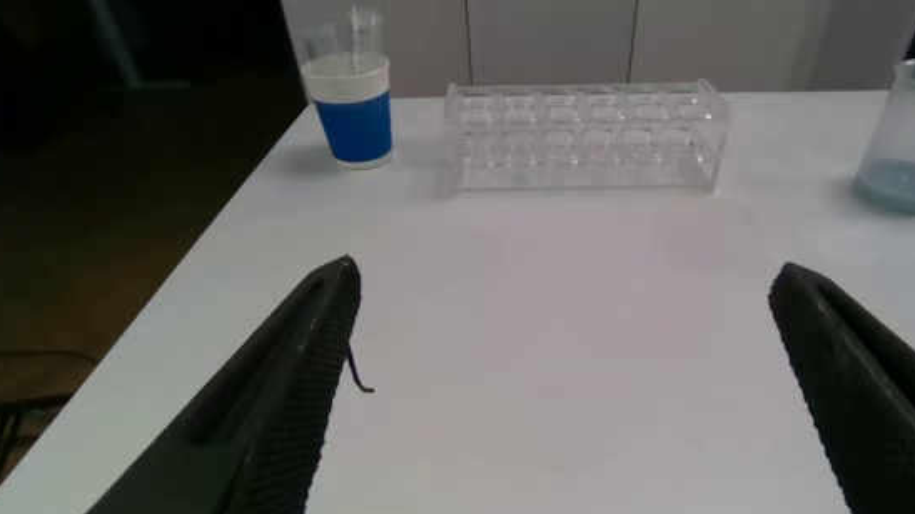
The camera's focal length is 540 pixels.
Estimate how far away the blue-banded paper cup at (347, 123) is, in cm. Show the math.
Real size ≈ 10.2 cm
Edges: (344, 53), (350, 167)
Apparent size = sqrt((350 - 344)^2 + (167 - 53)^2) = 114 px
Depth = focal length * real size / apparent size = 540 * 10.2 / 114 = 48.3 cm
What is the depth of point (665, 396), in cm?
31.0
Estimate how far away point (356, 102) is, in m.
0.481
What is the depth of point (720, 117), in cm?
44.2
